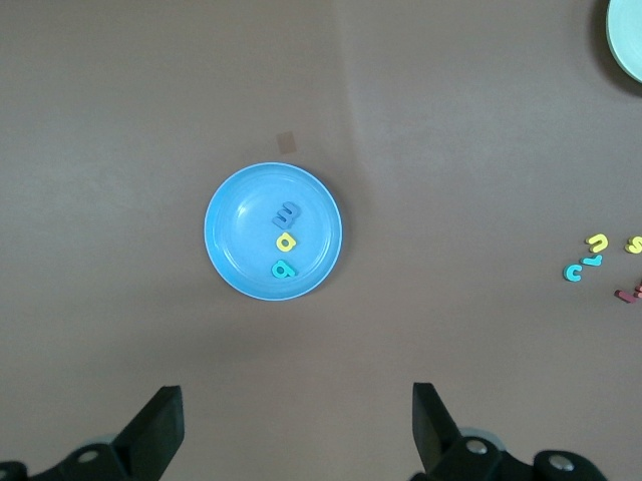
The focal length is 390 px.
Determine whether the blue plate seen at (248, 219) is wider than 0.16 m. Write 1 for yes and 0 for no.
1

